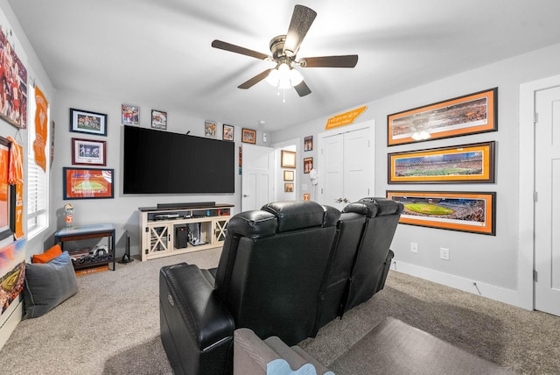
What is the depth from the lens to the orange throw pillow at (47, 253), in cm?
240.2
